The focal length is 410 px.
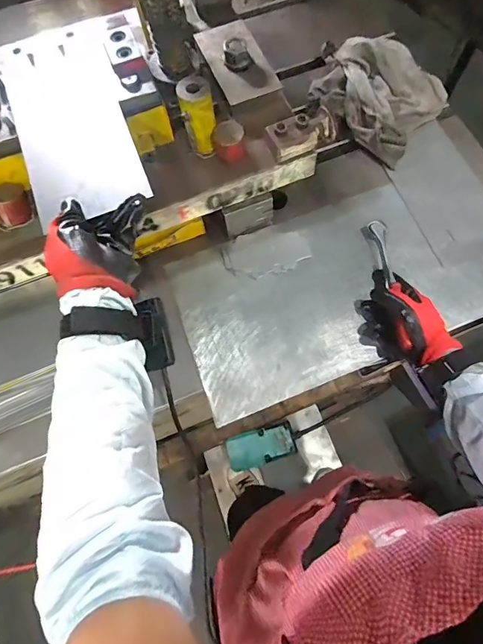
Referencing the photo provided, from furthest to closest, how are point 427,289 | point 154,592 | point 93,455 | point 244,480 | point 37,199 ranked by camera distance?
point 244,480 → point 427,289 → point 37,199 → point 93,455 → point 154,592

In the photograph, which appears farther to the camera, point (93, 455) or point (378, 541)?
point (378, 541)

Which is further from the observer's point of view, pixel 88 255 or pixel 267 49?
pixel 267 49

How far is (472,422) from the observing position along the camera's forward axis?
45.5cm

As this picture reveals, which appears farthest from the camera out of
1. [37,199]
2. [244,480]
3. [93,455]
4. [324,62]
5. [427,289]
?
[244,480]

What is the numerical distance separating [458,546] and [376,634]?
0.069 m

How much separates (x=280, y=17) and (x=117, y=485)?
893 millimetres

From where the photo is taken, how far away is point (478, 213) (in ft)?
2.089

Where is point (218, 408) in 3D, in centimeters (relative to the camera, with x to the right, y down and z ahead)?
(-3.0, 11.6, 58.7)

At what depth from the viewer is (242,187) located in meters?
0.558

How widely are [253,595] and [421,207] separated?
584 mm

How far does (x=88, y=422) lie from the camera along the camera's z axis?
332 millimetres

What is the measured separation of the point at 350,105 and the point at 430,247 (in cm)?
29.1

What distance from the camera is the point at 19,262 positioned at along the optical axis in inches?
21.37

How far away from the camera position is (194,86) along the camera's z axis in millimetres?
471

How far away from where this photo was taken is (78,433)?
0.329m

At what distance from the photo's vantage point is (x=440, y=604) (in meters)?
0.226

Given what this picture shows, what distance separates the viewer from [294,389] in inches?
23.43

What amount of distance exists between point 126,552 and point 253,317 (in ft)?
1.242

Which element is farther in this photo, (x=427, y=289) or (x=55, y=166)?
(x=427, y=289)

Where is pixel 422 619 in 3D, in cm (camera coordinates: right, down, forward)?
(9.3, 15.0, 22.3)

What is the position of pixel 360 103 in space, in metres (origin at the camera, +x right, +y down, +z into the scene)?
(0.207, -0.381, 0.677)

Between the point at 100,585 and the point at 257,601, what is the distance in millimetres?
254
